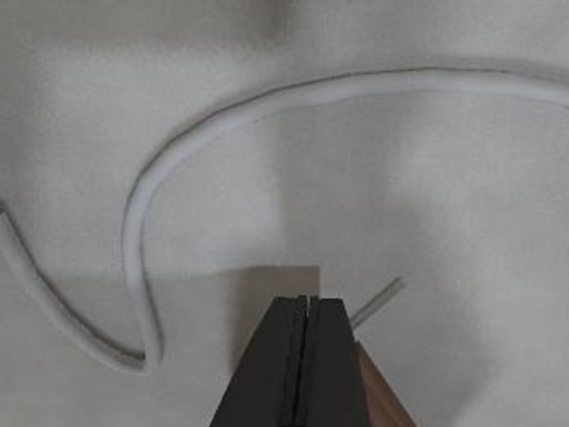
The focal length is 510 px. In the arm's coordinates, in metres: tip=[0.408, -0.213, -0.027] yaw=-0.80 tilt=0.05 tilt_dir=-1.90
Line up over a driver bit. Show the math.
Driver bit: at (378, 302)
Spot straight below the gripper: (312, 270)
Gap right in the picture ≈ 0.019 m
Gap up in the picture ≈ -0.010 m
Picture right, in the arm's axes = (cos(yaw), sin(yaw)) = (cos(-0.80), sin(-0.80)) = (0.697, -0.717)
Picture up, in the arm's axes = (-sin(yaw), cos(yaw)) = (0.717, 0.697)
Move = gap right × picture right + gap up × picture up = 0.019 × (0.697, -0.717) + (-0.010) × (0.717, 0.697) = (0.006, -0.021) m
Goal = tip + move = (0.408, -0.213) + (0.006, -0.021) = (0.414, -0.234) m
Length of the move = √(0.006² + (-0.021)²) = 0.022 m
Lined up already (within 0.02 m)? 0.022 ≥ 0.02, so no
